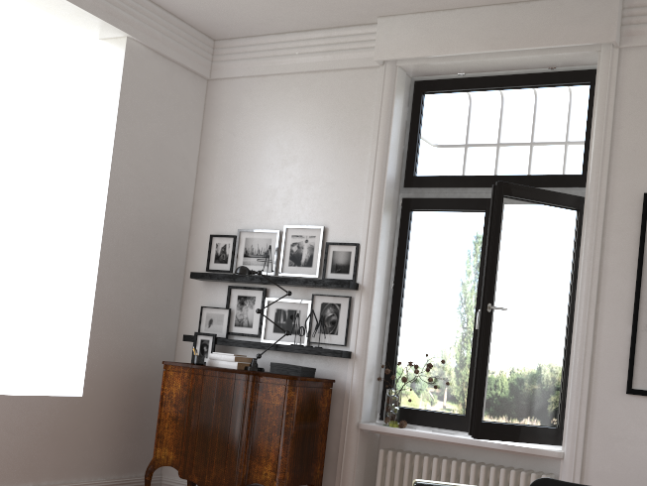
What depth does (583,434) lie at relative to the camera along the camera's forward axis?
567cm

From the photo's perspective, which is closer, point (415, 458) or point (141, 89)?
point (415, 458)

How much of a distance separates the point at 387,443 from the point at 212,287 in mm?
1975

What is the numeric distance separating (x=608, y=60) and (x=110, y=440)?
463cm

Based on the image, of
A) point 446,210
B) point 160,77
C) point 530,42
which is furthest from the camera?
point 160,77

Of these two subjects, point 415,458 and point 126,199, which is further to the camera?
point 126,199

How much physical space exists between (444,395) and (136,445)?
8.38 ft

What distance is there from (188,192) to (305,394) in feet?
7.46

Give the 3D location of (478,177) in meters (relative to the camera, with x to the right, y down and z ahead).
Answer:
(1.17, -0.50, 6.67)

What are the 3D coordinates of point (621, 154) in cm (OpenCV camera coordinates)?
(200, -59, 590)

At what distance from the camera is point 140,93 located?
7.08 metres

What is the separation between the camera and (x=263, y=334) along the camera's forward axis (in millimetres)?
7043

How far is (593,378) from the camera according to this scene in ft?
18.8

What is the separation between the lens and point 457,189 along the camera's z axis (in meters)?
6.74

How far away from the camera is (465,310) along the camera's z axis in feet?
21.5

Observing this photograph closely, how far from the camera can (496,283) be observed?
5933mm

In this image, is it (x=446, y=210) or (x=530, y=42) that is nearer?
(x=530, y=42)

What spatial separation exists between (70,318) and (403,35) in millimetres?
3322

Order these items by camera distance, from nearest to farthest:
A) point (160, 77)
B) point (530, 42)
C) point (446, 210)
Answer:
point (530, 42)
point (446, 210)
point (160, 77)

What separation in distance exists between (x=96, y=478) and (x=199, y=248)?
6.80ft

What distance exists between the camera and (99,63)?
705cm

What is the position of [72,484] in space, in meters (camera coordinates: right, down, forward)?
(-1.87, 1.80, 6.50)

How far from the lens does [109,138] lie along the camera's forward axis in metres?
6.87
